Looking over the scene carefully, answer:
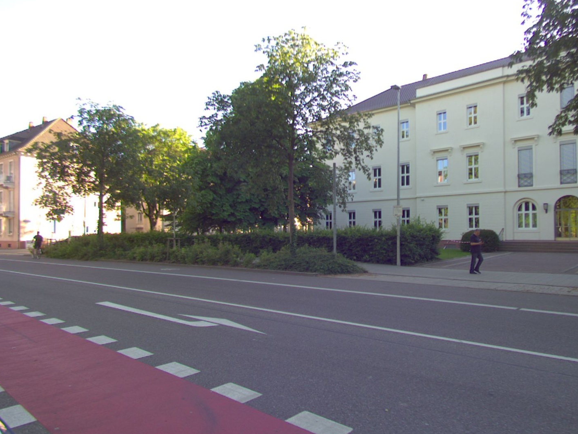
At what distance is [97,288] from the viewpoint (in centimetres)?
1182

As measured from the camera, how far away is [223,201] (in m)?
30.6

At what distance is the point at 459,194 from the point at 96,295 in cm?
2955

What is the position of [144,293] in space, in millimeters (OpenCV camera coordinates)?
(-3608, 1871, 10520)

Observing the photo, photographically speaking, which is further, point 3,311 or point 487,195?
point 487,195

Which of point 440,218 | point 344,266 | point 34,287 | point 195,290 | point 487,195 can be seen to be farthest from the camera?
point 440,218

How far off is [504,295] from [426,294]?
188 cm

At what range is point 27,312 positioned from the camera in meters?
8.26

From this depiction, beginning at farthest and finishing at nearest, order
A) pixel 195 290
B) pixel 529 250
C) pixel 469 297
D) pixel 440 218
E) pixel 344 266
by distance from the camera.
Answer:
pixel 440 218
pixel 529 250
pixel 344 266
pixel 195 290
pixel 469 297

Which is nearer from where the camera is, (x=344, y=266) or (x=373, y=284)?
(x=373, y=284)

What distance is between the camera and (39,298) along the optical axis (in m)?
10.1

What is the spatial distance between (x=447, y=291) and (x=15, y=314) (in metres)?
9.73

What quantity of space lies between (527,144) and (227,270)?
24.5 m

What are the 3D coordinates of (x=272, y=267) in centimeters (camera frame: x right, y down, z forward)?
(-65, 206, 1720)

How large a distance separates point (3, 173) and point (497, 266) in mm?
58002

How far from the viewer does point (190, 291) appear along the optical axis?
35.8ft

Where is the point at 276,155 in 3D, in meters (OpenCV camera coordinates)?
(-0.47, -2.36, 16.16)

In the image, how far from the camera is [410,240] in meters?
19.4

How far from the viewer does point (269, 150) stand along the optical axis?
1669 centimetres

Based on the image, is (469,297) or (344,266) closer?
(469,297)

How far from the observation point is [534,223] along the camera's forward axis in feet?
96.1

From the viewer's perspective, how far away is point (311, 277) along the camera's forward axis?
15276 mm

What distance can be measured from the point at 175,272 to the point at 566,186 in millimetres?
26625
